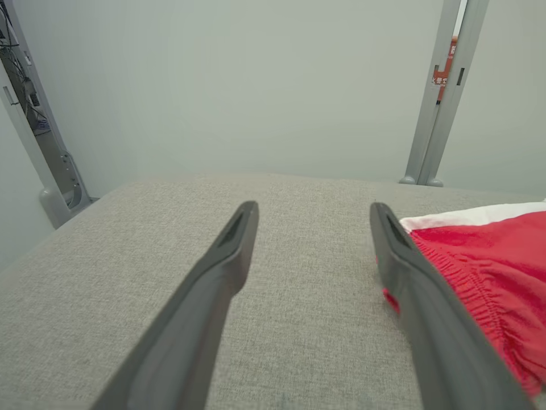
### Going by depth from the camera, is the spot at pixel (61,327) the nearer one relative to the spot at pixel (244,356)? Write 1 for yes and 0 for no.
0

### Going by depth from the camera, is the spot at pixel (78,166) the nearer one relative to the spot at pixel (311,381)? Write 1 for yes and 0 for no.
0

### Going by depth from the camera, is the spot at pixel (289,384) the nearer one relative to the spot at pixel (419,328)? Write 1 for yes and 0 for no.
0

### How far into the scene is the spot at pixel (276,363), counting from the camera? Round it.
19 cm

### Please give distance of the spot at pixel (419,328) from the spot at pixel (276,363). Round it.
15 cm

